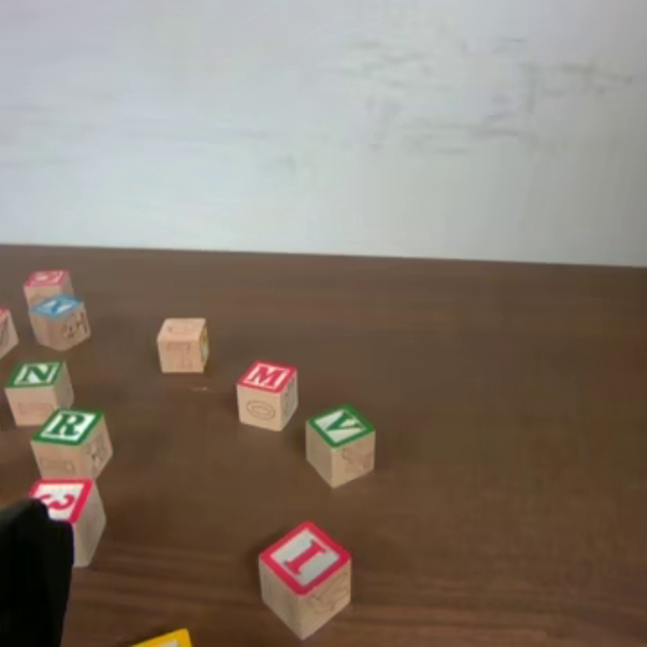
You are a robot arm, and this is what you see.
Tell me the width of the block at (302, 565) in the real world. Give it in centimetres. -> roughly 4.3 centimetres
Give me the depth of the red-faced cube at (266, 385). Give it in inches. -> It's roughly 14.6 inches from the lens.
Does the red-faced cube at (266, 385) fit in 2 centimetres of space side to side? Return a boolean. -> False
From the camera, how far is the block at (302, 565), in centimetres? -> It's 25.4 centimetres away.
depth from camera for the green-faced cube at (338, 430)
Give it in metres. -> The green-faced cube at (338, 430) sits about 0.334 metres away.
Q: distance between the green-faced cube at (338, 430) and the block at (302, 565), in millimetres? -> Best guess: 93 millimetres.
